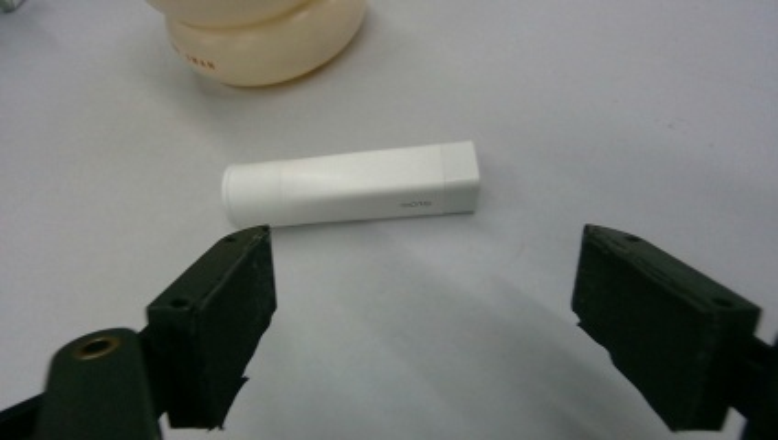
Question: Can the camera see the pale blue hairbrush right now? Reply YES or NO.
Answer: NO

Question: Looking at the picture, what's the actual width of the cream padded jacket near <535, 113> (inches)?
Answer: not visible

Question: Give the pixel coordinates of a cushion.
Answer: cushion not visible

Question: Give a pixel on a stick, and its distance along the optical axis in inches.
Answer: <355, 184>, 5.3 inches

